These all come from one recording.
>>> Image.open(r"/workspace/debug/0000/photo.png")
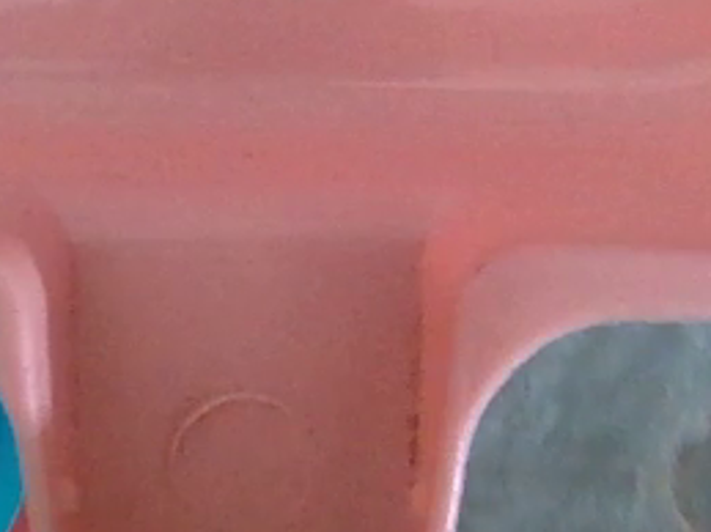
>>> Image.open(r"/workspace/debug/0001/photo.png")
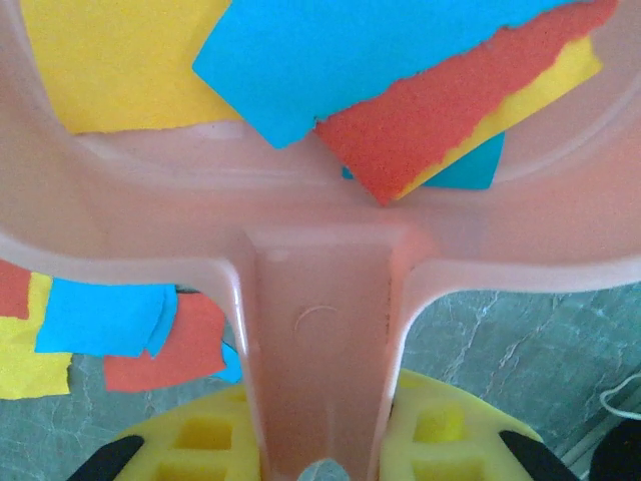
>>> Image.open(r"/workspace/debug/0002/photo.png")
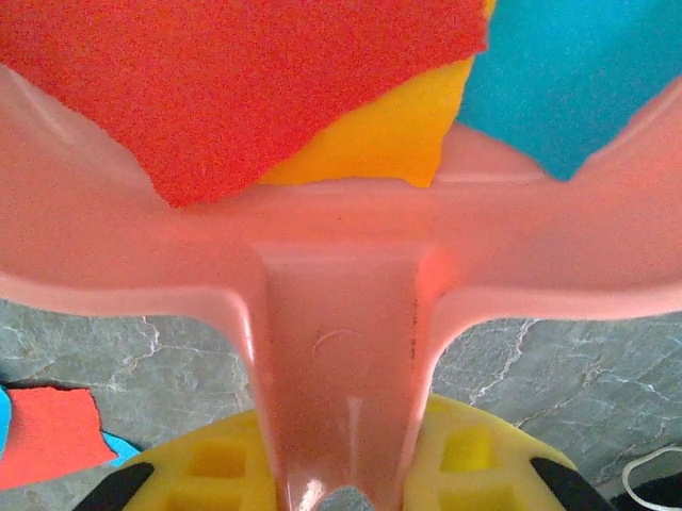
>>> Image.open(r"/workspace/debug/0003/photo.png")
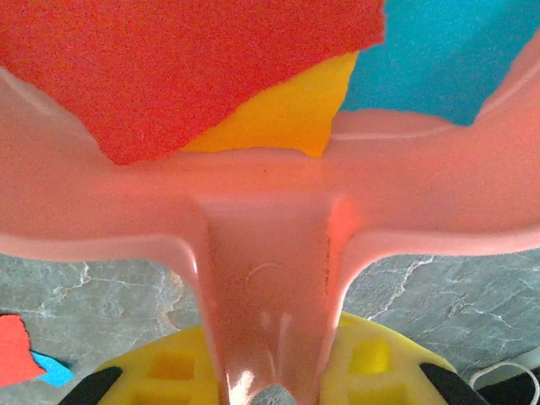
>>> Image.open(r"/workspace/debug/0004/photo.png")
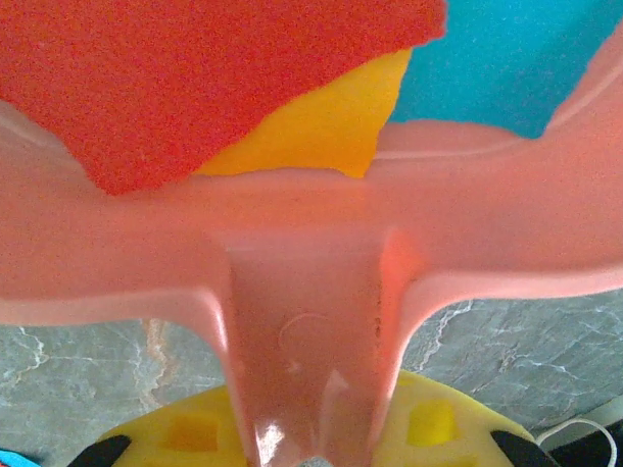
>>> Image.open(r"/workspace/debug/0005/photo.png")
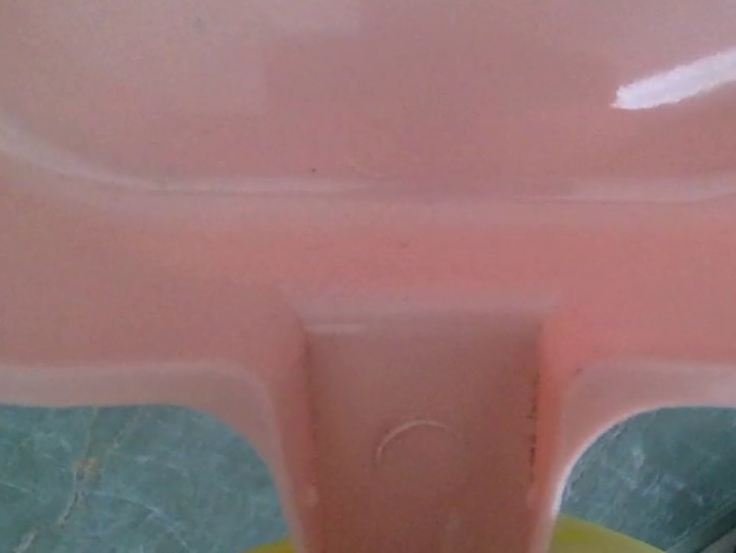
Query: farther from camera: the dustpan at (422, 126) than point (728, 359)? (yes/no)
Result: Yes.
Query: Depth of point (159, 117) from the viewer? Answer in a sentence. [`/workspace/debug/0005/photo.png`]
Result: The camera is 0.077 m from point (159, 117).
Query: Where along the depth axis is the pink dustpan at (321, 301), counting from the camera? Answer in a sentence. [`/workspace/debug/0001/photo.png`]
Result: It's about 0.064 m away.
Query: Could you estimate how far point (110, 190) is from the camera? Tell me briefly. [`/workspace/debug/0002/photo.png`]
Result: Depth: 0.074 m.
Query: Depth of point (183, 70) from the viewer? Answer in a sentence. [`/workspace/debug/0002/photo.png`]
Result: That's 0.064 m.
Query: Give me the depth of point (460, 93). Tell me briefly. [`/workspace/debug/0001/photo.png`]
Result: About 0.069 m from the camera.
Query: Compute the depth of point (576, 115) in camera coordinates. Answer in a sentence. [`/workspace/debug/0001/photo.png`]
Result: It's about 0.076 m away.
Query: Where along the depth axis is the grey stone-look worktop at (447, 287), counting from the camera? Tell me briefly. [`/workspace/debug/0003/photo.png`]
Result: Maybe 0.130 m.
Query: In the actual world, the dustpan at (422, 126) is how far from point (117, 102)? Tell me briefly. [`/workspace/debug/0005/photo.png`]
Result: Just about 0.035 m.
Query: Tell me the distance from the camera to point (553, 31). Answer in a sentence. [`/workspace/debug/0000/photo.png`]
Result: The depth is 0.086 m.
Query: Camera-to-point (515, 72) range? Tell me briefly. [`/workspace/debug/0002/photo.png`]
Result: Somewhere near 0.069 m.
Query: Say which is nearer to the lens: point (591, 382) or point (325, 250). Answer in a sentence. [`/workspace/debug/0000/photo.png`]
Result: Point (325, 250) is in front.
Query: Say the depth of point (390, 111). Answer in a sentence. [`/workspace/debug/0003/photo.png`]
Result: The depth is 0.076 m.
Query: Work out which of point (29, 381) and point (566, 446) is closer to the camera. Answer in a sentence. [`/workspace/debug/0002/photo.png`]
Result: I'd say point (29, 381).
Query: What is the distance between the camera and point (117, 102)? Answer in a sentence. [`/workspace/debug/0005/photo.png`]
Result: I'd say 0.076 m.
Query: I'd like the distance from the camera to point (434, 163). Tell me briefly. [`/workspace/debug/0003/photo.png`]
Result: Approximately 0.070 m.
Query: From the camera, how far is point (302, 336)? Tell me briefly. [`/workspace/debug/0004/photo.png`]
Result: 0.067 m or so.
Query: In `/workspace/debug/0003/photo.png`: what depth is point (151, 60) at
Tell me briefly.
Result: 0.064 m, roughly.
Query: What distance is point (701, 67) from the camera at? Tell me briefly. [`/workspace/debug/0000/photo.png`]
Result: Roughly 0.087 m.
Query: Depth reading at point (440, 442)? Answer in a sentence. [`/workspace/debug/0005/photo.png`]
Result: Point (440, 442) sits about 0.063 m away.
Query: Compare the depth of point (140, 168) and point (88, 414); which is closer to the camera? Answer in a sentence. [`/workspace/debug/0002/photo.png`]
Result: That would be point (140, 168).
